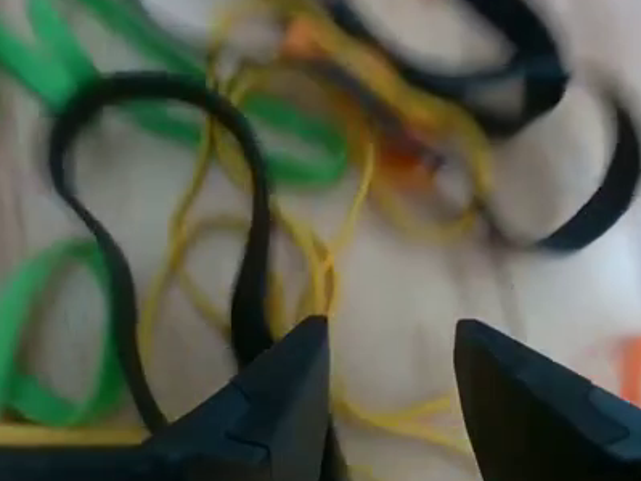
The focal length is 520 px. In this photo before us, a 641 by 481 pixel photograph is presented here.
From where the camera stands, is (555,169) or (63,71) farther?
(555,169)

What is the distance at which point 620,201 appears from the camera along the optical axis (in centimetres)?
12.8

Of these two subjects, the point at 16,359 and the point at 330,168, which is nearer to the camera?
the point at 16,359

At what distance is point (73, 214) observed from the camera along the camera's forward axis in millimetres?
112

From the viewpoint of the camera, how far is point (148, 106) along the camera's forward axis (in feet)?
0.39

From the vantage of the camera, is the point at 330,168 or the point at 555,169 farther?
the point at 555,169

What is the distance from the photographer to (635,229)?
14.8cm

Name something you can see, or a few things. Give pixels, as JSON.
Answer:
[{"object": "tangled rubber bands", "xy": [259, 208]}]

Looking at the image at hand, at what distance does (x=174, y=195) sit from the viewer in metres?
0.12

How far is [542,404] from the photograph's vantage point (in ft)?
0.22

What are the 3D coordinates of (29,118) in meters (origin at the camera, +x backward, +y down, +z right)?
(-0.114, -0.026, -0.061)

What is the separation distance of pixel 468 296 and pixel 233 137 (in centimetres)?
7.0

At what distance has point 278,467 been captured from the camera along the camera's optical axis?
60 mm

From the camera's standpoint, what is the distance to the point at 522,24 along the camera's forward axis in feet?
0.46

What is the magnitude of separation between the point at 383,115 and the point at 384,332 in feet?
0.17

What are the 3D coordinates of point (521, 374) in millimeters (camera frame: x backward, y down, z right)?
(-76, 20, 30)

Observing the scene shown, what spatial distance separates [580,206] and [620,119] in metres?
0.03

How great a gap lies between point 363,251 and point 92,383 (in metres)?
0.07
